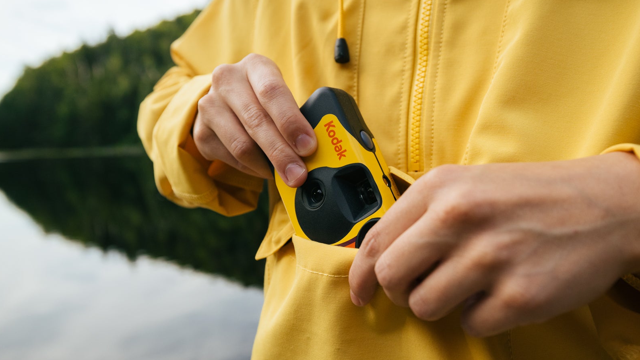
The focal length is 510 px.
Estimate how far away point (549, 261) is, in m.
0.167
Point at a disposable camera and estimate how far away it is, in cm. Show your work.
Pixel: (339, 174)
Edges: (337, 244), (339, 89)
Size in the image = sqrt((339 - 337)**2 + (244 - 89)**2) = 155 px
Real size ~ 7.2 cm
Depth = focal length * real size / size in the image = 510 * 7.2 / 155 = 23.7 cm
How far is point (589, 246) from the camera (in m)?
0.167
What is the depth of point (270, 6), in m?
0.310
